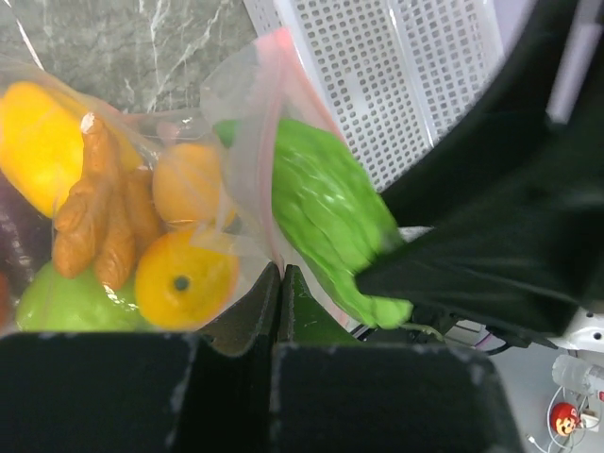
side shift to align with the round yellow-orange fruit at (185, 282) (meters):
left 0.06
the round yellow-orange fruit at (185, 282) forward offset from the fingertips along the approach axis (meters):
0.04
